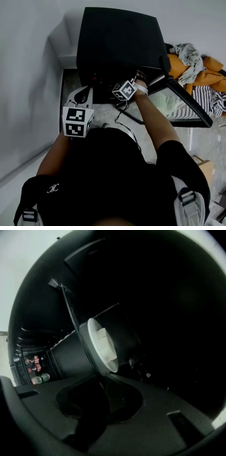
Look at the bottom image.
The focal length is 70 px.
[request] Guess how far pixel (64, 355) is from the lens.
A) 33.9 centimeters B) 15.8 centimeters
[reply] A)
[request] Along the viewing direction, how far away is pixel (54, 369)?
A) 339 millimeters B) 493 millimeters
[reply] A)
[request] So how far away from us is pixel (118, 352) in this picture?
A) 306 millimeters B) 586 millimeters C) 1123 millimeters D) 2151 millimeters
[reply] A)
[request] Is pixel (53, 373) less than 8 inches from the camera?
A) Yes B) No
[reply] B)
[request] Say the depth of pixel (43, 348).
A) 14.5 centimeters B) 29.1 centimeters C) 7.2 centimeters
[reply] B)
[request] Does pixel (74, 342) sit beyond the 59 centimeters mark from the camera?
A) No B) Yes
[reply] A)
